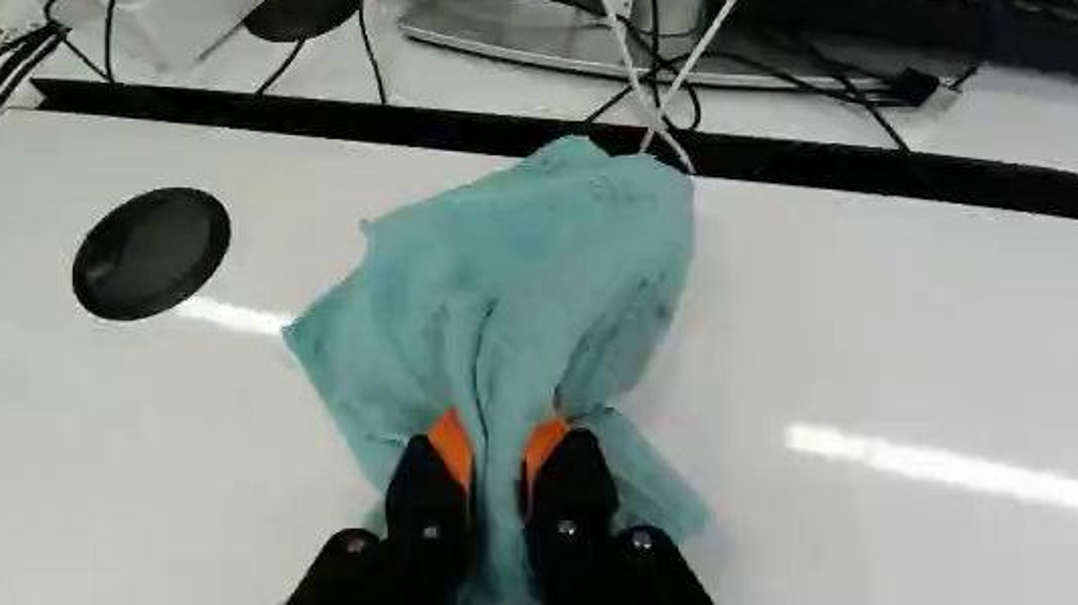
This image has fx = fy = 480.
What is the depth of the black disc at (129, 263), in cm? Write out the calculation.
Real size ≈ 9.1 cm
Edges: (74, 291), (226, 216)
Size in the image = √((226 - 74)² + (291 - 216)²) = 169 px
Depth = focal length × real size / size in the image = 480 × 9.1 / 169 = 25.8 cm
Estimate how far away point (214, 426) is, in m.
0.221
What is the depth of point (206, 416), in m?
0.224
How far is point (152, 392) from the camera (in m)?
0.231
